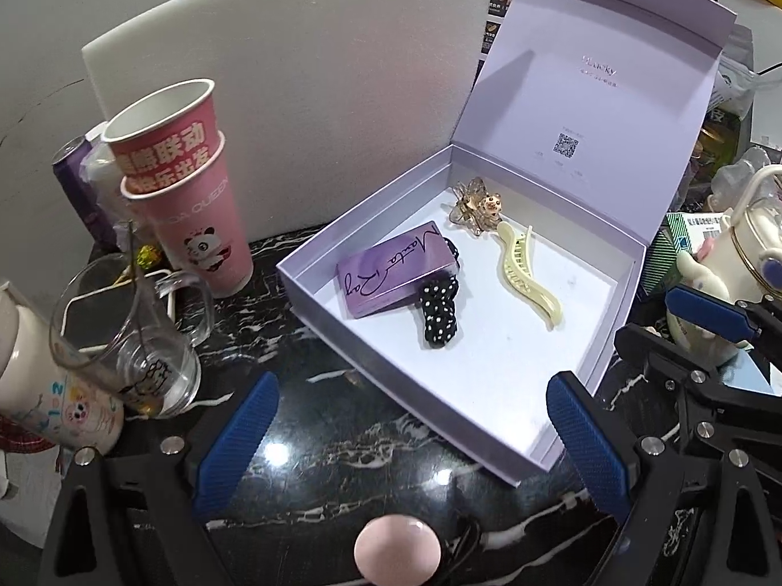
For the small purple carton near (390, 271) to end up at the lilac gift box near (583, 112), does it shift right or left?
Right

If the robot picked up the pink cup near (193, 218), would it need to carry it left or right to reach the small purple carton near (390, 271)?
Right

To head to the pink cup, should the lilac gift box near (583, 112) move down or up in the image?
Down

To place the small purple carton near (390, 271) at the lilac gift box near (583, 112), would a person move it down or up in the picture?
Up

